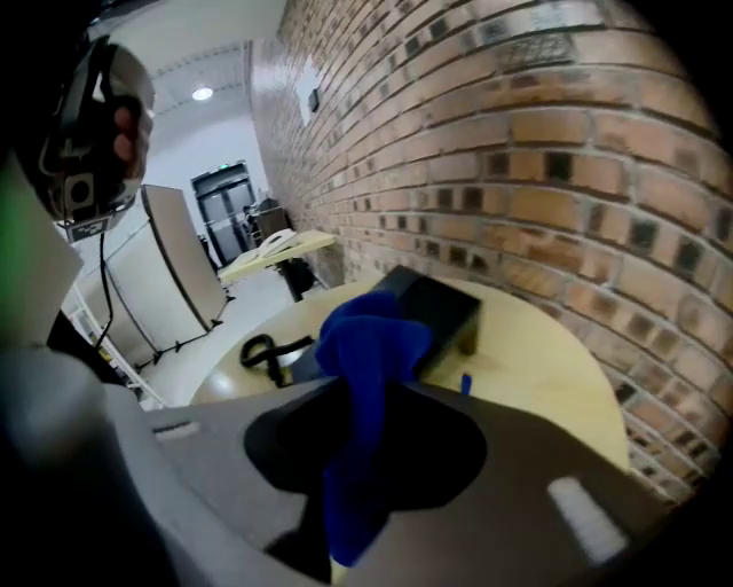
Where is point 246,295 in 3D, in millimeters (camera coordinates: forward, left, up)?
(2367, 1879, -42)

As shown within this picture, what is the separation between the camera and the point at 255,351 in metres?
0.264

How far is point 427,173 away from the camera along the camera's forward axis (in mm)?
332

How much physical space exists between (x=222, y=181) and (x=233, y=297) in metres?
3.894

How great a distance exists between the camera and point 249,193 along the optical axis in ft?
13.055

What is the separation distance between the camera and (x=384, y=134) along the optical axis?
14.52 inches

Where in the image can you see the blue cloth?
(372, 334)

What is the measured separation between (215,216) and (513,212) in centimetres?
615.9

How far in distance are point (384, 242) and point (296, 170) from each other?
1.206 m

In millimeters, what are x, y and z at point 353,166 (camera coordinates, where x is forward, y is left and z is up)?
(556, 53, 466)

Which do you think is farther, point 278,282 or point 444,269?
point 278,282

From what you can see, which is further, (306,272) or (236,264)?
(306,272)

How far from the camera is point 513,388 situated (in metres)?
0.145

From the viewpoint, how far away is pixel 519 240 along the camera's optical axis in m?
0.233

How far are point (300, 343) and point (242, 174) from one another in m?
5.952

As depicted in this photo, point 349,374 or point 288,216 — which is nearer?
point 349,374

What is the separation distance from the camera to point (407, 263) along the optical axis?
53.3 centimetres

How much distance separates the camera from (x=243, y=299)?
2.258 metres
